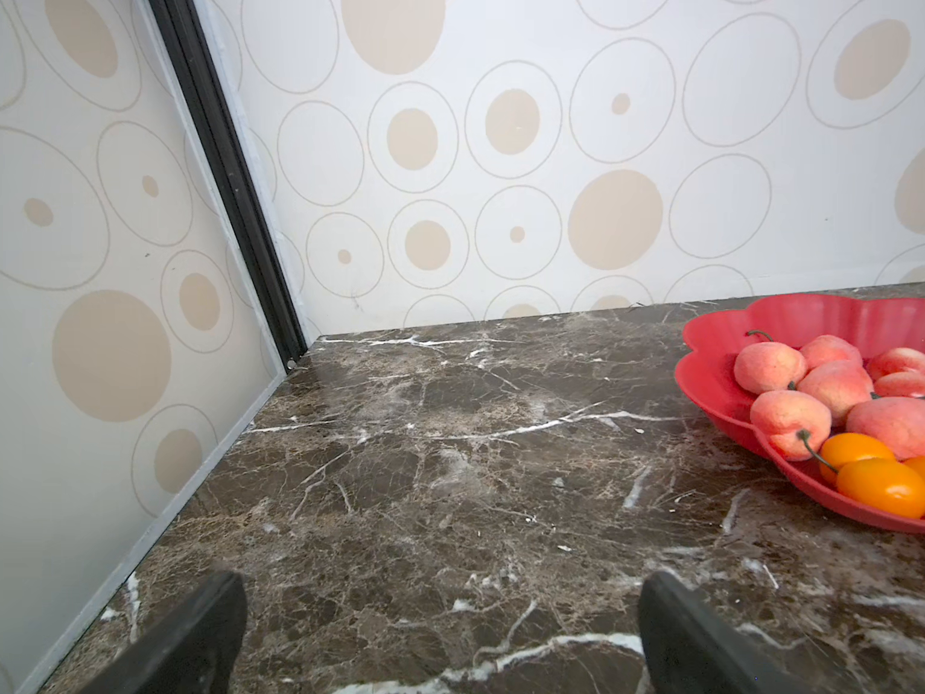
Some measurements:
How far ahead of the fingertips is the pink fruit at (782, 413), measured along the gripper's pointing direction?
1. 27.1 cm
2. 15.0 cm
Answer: 2
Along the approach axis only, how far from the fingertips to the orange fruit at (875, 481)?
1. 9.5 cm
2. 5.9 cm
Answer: 1
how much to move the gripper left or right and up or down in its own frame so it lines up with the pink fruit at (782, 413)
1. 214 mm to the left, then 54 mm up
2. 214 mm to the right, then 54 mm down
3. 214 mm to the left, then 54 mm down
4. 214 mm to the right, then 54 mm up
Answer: 2
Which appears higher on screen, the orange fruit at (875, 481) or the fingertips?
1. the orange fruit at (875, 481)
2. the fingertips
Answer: 1
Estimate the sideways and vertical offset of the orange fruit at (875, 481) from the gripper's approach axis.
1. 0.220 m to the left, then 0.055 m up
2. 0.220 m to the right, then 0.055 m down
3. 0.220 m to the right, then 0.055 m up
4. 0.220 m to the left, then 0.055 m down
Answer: 2
